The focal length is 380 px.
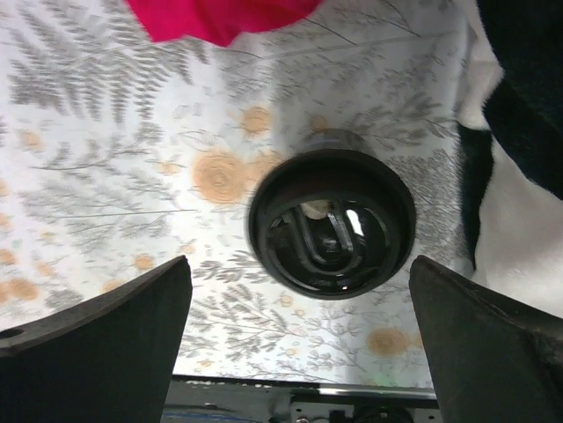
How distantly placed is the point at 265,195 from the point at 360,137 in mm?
112

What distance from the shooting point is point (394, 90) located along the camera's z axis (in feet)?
0.825

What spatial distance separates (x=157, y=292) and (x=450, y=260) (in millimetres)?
262

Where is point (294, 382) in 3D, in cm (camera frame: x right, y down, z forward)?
(1.4, 18.5, 40.7)

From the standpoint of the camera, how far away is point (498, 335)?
0.258 ft

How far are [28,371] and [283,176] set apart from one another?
0.451 ft

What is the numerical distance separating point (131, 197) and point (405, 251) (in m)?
0.231

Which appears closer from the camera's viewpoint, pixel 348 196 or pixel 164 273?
pixel 164 273

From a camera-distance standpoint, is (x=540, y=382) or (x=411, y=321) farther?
(x=411, y=321)

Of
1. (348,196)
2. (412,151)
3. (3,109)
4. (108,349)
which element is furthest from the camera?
(3,109)

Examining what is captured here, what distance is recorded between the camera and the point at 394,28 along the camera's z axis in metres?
0.234

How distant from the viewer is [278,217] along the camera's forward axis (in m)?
0.183

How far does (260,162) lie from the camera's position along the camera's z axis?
0.290 meters

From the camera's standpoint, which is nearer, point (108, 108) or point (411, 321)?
point (108, 108)

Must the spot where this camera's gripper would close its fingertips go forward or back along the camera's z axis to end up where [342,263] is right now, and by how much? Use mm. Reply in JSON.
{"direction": "forward", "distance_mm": 46}

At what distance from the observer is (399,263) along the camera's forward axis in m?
0.191

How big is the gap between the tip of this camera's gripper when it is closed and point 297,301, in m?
0.212

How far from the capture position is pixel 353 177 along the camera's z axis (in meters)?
0.174

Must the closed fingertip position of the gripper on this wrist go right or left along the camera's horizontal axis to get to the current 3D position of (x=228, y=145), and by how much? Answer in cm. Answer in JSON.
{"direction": "left", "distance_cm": 4.7}

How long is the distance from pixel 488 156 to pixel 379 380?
0.266 meters

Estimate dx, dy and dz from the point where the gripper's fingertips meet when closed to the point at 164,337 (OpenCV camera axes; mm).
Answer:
(-44, 19, -28)

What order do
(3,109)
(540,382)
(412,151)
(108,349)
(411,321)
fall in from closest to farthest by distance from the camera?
(540,382)
(108,349)
(412,151)
(3,109)
(411,321)

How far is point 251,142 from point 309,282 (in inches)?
4.90

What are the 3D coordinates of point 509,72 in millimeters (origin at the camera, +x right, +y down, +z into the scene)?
(102, -62, 164)

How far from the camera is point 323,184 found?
17.4cm

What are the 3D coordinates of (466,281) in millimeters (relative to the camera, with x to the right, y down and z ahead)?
(54, 20, 108)

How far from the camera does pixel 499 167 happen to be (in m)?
0.214
